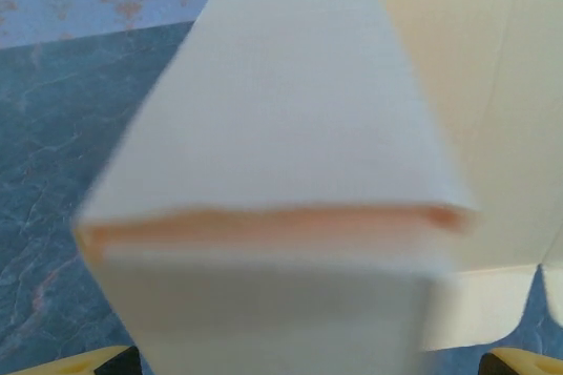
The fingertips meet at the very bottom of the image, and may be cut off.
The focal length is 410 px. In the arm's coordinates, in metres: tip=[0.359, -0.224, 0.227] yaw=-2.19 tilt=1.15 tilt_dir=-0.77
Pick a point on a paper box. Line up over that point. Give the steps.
Paper box: at (526, 49)
Where the gripper would land: below the image
Offset right in the image ≈ 0.062 m
Offset up in the image ≈ 0.096 m
Image right, in the arm's axes = (cos(yaw), sin(yaw)) = (cos(-2.19), sin(-2.19)) = (-0.580, -0.814)
Image up, in the arm's axes = (-sin(yaw), cos(yaw)) = (0.814, -0.580)
Move = offset right · image right + offset up · image up = 0.062 · (-0.580, -0.814) + 0.096 · (0.814, -0.580) = (0.042, -0.106) m
Target = tip + move = (0.359, -0.224) + (0.042, -0.106) = (0.401, -0.330) m
Distance to move = √(0.042² + (-0.106)²) = 0.114 m
Lined up before moving (within 0.02 m)? 0.114 ≥ 0.02, so no
